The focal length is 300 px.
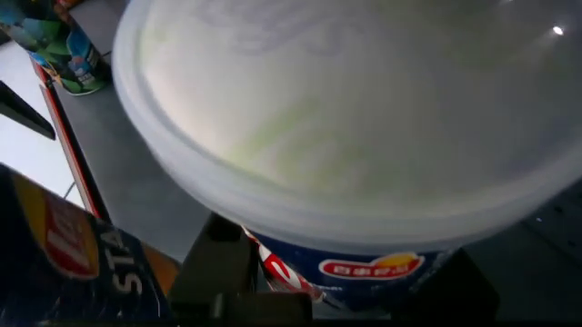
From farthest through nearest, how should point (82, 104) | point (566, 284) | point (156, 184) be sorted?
point (82, 104)
point (156, 184)
point (566, 284)

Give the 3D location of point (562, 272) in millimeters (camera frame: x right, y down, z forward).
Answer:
(206, 81, 224)

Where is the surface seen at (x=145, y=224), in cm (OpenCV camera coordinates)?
(-13.5, 5.7, 28.3)

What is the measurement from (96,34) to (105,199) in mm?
334

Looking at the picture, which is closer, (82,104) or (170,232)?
(170,232)

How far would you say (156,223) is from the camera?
0.283m

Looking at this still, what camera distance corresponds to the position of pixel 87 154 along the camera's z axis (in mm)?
340

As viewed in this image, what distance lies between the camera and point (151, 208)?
29.2cm

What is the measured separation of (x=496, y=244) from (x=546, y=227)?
37 mm

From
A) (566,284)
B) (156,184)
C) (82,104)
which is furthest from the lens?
(82,104)

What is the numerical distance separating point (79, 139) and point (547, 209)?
466mm

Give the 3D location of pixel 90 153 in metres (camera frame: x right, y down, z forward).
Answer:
(-0.226, -0.013, 0.341)

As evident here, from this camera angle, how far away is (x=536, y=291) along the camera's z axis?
0.720 feet

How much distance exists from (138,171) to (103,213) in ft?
0.173

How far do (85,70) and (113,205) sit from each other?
0.197 metres

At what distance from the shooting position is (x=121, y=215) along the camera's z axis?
0.291 metres

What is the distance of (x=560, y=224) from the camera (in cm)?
21.9

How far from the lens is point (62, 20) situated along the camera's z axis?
0.339 meters

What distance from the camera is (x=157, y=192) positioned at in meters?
0.302

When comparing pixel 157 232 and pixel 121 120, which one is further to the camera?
pixel 121 120

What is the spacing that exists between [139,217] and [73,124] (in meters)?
0.180

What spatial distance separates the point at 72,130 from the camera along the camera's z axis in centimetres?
36.9
